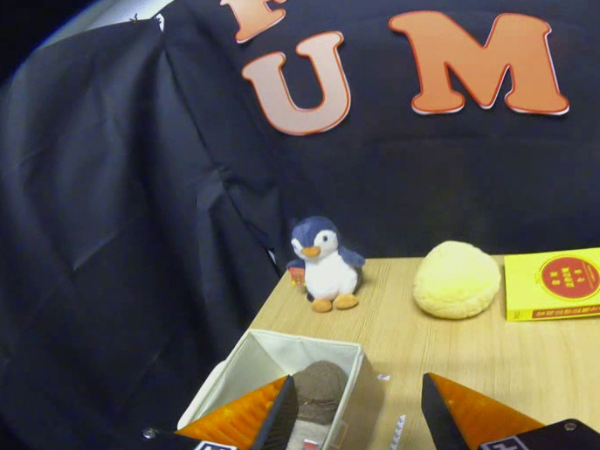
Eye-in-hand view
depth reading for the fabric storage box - 43 centimeters
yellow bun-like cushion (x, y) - (455, 280)
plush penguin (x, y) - (326, 266)
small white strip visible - 1
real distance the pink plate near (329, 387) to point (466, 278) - Not visible
